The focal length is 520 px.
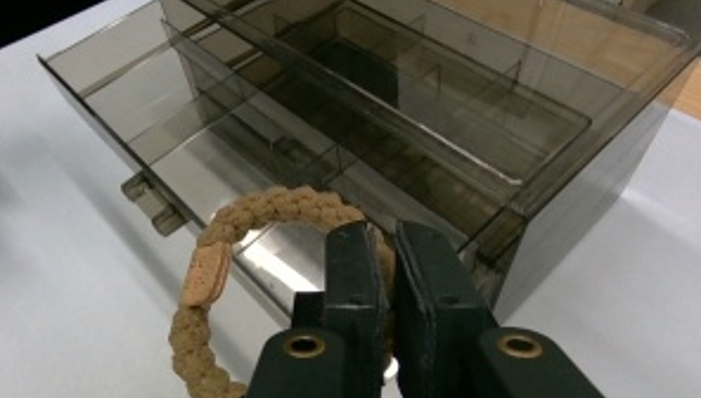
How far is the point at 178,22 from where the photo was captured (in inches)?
11.23

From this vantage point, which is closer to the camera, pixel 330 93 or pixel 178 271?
pixel 330 93

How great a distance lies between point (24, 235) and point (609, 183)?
1.073ft

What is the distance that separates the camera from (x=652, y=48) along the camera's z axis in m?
0.23

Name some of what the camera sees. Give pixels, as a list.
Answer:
- smoky translucent organizer box (406, 112)
- braided bracelet (228, 290)

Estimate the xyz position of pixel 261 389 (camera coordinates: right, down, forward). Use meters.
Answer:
(-0.010, 0.022, 0.059)

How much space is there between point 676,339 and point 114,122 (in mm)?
314

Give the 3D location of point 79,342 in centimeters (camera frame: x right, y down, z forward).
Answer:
(-14.1, 7.4, 25.8)

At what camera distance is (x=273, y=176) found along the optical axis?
317 mm

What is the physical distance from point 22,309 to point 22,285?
0.02 meters

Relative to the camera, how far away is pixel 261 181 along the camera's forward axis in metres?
0.32

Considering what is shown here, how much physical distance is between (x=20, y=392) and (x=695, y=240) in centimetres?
35.8

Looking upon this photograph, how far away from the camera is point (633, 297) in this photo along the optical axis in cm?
26.0

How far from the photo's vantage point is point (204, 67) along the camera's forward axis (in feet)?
0.93

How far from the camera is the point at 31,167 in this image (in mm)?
345

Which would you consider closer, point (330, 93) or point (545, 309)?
point (330, 93)

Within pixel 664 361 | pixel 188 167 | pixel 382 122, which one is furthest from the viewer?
pixel 188 167

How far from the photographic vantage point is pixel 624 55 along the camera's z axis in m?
0.24
